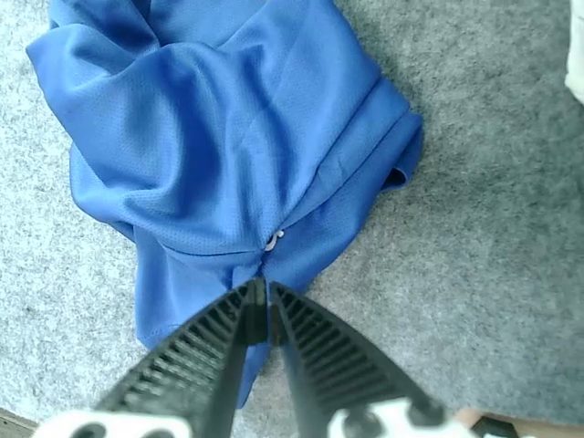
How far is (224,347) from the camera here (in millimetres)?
98

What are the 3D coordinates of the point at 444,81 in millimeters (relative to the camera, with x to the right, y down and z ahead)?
(71, -64, 191)

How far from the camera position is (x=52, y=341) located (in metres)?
0.273

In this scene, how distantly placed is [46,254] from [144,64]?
0.163 metres

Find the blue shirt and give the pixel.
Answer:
(228, 137)

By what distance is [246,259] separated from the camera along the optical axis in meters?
0.171

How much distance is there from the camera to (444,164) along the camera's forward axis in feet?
0.632

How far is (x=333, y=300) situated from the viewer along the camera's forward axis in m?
0.213

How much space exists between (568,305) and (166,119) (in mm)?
191

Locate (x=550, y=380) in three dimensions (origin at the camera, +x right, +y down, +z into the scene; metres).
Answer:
(0.116, 0.072, 0.184)

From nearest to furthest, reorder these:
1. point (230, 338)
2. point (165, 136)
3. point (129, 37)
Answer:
point (230, 338)
point (165, 136)
point (129, 37)

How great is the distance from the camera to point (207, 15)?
21.8 centimetres

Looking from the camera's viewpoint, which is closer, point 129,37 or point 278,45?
point 278,45

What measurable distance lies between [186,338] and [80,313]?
0.649 ft

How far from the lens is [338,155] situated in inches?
6.70

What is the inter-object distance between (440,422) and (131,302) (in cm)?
21.8

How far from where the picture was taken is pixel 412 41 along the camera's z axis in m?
0.194

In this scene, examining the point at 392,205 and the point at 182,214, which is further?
the point at 392,205
